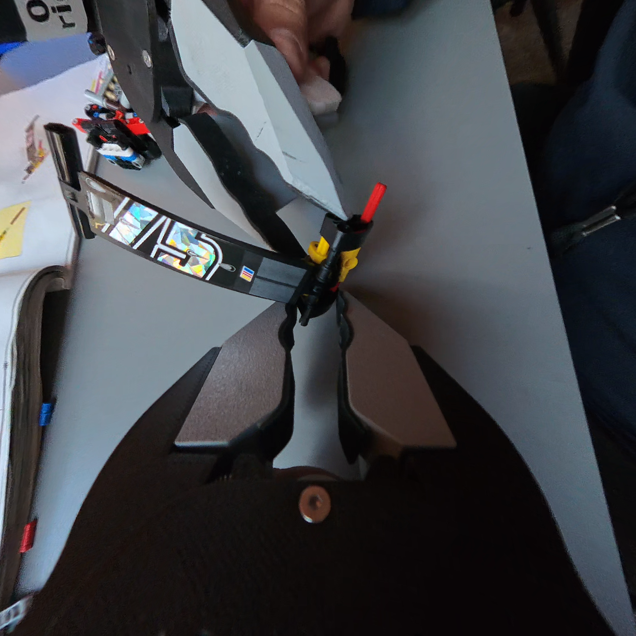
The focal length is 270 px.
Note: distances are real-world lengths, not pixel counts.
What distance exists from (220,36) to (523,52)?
1294mm

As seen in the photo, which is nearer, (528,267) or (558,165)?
(528,267)

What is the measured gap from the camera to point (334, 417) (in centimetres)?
14.1

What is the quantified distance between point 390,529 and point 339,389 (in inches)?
1.56

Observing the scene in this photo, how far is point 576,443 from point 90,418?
27.4cm

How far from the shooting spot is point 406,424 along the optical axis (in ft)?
0.224

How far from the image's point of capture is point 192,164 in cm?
14.1

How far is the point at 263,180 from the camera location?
14.5cm

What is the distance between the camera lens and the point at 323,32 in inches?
6.13

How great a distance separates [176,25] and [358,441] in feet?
0.531

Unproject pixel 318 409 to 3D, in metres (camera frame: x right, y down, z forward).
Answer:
(0.000, 0.049, 0.144)

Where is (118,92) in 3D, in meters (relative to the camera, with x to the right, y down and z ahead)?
(-0.160, -0.181, 0.214)

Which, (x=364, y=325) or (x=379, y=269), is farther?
(x=379, y=269)

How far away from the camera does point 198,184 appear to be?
147 millimetres

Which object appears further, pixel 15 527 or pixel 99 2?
pixel 15 527

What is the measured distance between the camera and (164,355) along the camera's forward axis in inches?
7.07

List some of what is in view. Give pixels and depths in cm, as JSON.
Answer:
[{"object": "grey table", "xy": [447, 309], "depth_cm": 13.8}, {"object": "long black curved panel", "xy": [179, 237], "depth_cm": 9.1}, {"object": "red axle", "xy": [375, 201], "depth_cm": 10.3}, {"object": "open instruction booklet", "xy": [30, 144], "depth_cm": 28.7}]

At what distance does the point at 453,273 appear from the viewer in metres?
0.141
